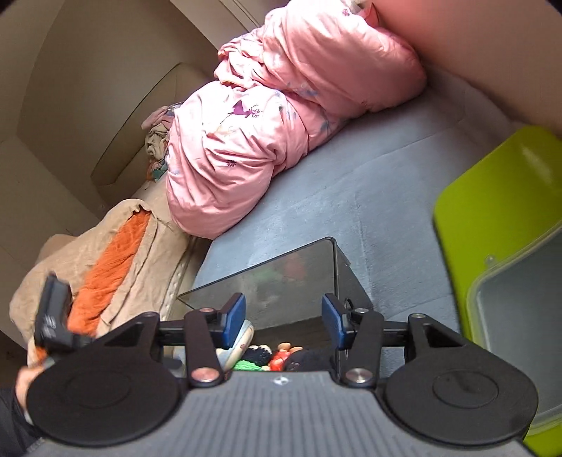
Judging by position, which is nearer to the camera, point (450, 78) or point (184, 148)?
point (450, 78)

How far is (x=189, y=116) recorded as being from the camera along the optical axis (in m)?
0.66

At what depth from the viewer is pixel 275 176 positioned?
78.0cm

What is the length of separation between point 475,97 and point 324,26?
1.153 feet

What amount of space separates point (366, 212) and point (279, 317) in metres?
0.23

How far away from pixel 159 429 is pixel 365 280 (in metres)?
0.36

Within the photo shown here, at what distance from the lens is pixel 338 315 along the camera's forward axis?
9.8cm

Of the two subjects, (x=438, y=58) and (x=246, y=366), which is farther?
(x=438, y=58)

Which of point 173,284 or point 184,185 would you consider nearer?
point 184,185

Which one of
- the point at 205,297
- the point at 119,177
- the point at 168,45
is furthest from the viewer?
the point at 119,177

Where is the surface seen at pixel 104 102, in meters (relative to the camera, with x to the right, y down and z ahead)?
(-1.564, -1.191, 1.662)

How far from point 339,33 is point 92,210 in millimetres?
3348

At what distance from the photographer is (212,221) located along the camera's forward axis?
0.70 meters

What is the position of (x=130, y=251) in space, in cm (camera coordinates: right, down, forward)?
(-55.4, 4.2, 83.5)

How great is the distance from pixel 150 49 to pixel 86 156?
138.8 cm

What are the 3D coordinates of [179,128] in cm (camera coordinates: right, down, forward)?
(-30.6, -32.5, 67.6)

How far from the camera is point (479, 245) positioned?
238 millimetres

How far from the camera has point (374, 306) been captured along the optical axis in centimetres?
32.8

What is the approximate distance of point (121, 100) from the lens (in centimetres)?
165.0

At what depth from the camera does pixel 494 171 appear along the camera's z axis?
249 millimetres

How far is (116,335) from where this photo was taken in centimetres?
6.7

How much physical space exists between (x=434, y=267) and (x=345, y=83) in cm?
47.7

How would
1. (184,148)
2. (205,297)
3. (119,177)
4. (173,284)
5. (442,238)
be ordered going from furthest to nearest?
(119,177) > (173,284) > (184,148) > (205,297) > (442,238)
